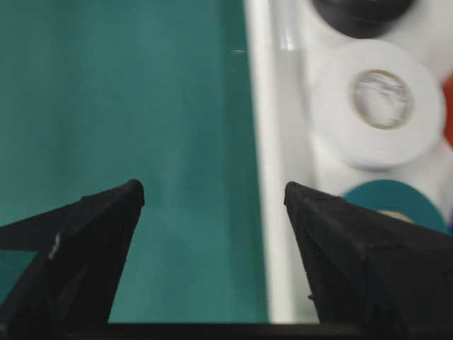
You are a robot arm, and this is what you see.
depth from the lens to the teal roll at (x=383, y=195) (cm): 25
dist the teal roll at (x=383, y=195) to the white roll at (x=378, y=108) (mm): 55
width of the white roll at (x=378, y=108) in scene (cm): 8
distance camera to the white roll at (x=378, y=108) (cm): 27
